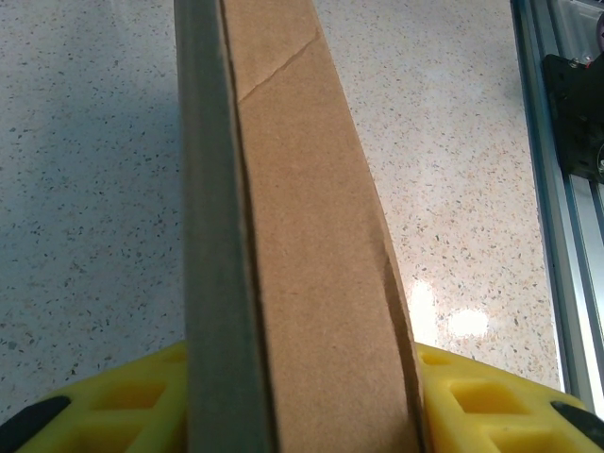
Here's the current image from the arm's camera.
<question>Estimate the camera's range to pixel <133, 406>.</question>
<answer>7.0 centimetres</answer>
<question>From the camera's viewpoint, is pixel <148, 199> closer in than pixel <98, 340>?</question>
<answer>nope</answer>
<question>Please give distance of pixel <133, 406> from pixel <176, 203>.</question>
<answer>22.4 centimetres</answer>
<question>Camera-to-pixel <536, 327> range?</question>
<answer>27.9 centimetres</answer>
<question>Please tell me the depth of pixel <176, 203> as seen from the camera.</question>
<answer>27.9 centimetres</answer>
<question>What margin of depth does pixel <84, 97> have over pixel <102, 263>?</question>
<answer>6.7 centimetres</answer>
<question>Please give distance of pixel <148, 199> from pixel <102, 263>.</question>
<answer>5.7 centimetres</answer>
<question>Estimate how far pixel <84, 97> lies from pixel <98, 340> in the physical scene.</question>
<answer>21.1 centimetres</answer>
